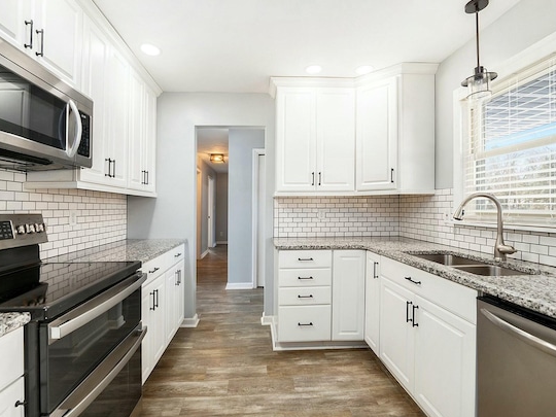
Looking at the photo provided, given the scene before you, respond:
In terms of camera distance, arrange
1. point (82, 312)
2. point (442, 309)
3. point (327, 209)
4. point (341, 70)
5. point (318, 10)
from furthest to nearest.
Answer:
point (327, 209), point (341, 70), point (318, 10), point (442, 309), point (82, 312)

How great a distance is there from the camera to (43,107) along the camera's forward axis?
1.26 m

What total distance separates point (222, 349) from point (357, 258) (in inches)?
55.5

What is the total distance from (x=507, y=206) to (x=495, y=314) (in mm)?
1011

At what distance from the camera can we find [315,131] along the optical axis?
2.79 m

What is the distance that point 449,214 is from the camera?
241 centimetres

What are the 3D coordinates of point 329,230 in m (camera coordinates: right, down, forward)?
(0.54, 0.23, 3.11)

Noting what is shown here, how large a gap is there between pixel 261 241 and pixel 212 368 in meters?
2.40

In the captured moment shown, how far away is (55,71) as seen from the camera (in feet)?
4.68

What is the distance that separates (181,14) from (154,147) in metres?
1.46

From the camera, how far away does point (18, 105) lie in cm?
112

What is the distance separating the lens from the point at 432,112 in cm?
261

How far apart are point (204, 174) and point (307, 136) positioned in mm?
5417

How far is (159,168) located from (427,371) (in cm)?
283

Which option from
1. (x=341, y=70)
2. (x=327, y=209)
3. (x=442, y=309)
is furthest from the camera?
(x=327, y=209)

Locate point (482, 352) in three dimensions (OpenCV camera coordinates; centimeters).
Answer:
(85, 60, 126)

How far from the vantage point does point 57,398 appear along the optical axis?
960 millimetres

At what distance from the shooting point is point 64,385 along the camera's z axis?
99cm

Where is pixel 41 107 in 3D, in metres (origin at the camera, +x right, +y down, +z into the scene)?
(-1.03, -0.44, 1.25)

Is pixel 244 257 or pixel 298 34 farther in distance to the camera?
pixel 244 257

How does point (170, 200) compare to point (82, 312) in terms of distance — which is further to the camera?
point (170, 200)

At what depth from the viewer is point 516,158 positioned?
185 centimetres
